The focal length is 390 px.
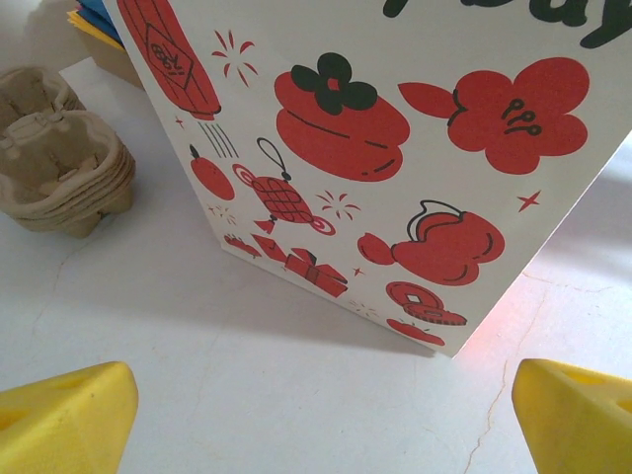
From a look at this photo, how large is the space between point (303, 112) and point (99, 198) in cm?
24.2

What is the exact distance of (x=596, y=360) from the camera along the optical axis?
0.889 ft

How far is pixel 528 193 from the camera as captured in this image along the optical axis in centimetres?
13.3

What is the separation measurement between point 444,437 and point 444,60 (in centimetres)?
23.4

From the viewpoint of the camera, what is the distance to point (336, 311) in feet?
0.998

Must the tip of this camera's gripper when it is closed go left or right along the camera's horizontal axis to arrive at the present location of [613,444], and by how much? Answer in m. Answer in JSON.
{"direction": "right", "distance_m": 0.047}

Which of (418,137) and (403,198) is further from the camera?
(403,198)

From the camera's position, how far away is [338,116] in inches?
5.87

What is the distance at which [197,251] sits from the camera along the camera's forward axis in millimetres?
344

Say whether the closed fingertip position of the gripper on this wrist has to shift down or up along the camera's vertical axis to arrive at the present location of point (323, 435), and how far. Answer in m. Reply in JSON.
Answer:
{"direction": "down", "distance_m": 0.098}

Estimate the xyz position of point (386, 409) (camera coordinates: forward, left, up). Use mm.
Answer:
(263, -48, -118)

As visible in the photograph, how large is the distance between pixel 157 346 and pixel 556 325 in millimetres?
302

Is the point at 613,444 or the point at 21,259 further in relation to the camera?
the point at 21,259

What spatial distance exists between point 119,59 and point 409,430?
1.611 feet

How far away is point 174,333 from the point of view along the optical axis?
30.3 centimetres

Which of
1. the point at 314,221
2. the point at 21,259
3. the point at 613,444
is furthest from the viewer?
the point at 21,259

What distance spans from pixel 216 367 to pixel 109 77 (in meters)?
0.419

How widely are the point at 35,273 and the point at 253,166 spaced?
10.44 inches

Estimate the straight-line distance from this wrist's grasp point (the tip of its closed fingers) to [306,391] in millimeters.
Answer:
194

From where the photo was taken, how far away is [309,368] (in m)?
0.281

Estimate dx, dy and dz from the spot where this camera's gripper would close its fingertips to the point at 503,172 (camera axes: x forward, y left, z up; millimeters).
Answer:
(38, -62, 57)

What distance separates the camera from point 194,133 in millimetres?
210

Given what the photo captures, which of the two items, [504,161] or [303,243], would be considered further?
[303,243]

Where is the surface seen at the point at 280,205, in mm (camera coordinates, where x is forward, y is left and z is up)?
(226, 21, 18)

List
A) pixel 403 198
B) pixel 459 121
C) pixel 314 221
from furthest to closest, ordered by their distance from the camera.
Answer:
pixel 314 221 → pixel 403 198 → pixel 459 121

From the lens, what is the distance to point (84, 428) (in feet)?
0.249

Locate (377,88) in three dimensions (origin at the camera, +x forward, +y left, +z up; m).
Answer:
(0.130, -0.021, 0.050)
